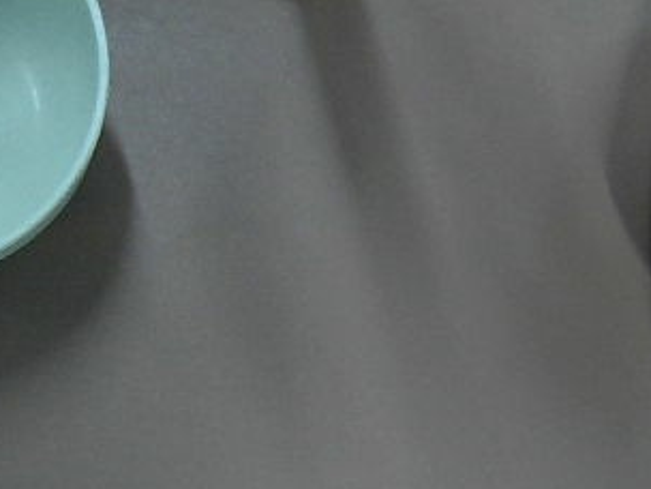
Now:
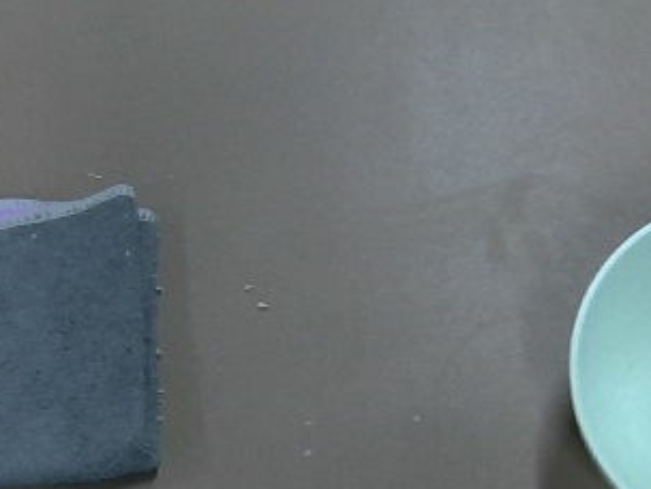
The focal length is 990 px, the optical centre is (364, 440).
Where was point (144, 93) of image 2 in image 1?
out of view
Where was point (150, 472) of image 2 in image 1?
out of view
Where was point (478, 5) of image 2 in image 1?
out of view
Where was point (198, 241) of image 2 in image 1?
out of view
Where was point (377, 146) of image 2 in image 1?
out of view
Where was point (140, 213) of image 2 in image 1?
out of view
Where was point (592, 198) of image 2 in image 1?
out of view
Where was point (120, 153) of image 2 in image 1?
out of view
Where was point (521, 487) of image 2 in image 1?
out of view
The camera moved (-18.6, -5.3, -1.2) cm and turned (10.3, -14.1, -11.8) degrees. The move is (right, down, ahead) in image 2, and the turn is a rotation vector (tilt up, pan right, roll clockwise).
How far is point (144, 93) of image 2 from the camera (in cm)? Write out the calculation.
Same point in image 1: out of view, so can't triangulate
Estimated depth ≈ 44.8 cm
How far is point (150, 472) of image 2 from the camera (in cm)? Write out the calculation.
Same point in image 1: out of view, so can't triangulate
Estimated depth ≈ 40.4 cm
